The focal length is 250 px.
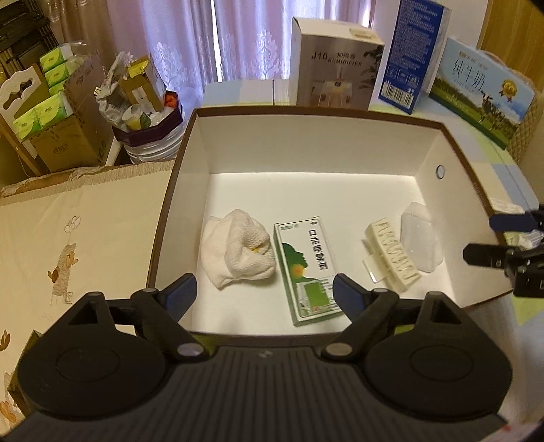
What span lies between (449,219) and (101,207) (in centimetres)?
87.6

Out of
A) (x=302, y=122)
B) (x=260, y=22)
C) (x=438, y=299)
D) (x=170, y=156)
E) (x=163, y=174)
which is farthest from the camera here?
(x=260, y=22)

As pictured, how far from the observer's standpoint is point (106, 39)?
3.163 ft

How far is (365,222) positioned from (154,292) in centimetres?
29.1

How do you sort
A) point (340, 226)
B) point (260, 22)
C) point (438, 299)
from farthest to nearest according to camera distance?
point (260, 22)
point (340, 226)
point (438, 299)

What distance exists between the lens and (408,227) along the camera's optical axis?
1.045ft

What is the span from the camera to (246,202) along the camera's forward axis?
0.343 meters

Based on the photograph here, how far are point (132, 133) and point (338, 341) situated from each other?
38.33 inches

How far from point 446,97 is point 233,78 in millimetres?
1162

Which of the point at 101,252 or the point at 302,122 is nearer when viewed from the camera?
the point at 302,122

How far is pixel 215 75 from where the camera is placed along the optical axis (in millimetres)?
1280

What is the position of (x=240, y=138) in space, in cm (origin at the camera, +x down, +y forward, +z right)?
(-9.7, 31.5, -3.2)

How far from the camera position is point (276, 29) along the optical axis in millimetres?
1088

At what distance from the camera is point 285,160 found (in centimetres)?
35.0

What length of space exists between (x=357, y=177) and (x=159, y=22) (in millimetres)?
1347

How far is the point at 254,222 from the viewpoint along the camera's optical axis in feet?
0.919

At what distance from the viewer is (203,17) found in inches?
38.24

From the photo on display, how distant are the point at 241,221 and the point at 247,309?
9.8 centimetres

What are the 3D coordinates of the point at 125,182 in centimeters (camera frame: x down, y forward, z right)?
(-10.5, 74.3, -46.3)

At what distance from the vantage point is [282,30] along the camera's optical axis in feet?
3.608

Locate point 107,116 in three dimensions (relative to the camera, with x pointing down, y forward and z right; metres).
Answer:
(-0.359, 0.743, -0.575)

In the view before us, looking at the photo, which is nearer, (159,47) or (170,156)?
(170,156)
